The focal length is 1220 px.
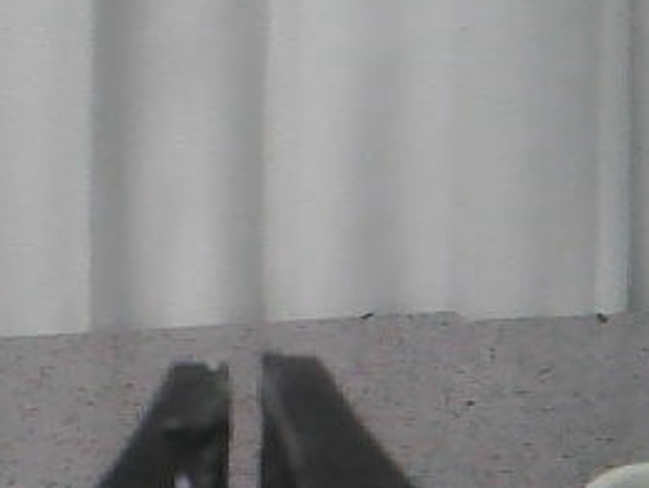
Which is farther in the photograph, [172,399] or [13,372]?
[13,372]

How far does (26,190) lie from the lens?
0.625 metres

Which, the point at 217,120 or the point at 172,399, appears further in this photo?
the point at 217,120

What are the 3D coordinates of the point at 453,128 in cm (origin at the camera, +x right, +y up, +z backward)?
(6.8, 6.1, -64.8)

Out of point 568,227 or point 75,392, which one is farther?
point 568,227

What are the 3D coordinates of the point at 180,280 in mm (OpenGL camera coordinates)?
(-78, -20, -663)

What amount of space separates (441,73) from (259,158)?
0.104m

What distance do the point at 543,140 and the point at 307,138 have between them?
0.125 meters

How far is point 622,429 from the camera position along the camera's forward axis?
0.566 meters

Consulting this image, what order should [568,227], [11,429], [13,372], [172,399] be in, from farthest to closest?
[568,227]
[13,372]
[11,429]
[172,399]

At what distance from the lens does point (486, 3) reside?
626 millimetres

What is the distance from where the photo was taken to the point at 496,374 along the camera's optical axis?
61.5cm

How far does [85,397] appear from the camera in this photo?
591 millimetres

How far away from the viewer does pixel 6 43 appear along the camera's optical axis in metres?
0.596

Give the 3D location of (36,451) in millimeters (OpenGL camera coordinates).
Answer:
(-128, -92, -544)

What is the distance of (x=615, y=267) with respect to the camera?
2.251 feet

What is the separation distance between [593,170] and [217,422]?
582 mm

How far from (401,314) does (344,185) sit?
0.266ft

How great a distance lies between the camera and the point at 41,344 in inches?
25.43

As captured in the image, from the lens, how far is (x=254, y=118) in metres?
0.638

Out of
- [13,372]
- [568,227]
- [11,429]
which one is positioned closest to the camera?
[11,429]

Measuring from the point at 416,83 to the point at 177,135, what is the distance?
0.128 metres

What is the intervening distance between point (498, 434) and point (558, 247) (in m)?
0.151
